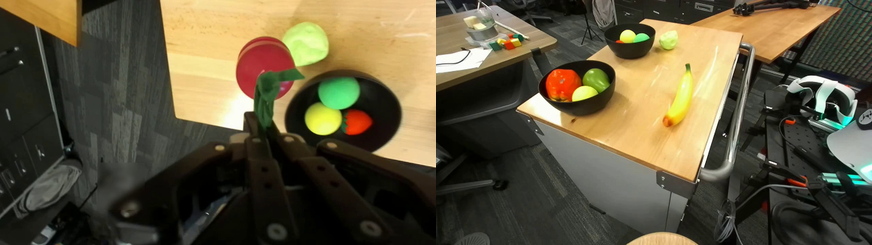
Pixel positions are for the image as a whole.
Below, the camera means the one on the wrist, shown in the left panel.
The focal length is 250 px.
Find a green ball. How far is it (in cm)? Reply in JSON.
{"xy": [339, 93], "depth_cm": 37.2}
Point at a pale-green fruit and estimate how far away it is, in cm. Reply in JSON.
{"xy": [307, 44], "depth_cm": 35.8}
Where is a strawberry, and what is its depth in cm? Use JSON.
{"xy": [358, 121], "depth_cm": 41.7}
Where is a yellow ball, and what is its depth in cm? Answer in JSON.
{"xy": [323, 118], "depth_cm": 41.4}
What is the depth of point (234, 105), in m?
0.515
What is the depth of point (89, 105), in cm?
185.5
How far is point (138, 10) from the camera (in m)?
1.272
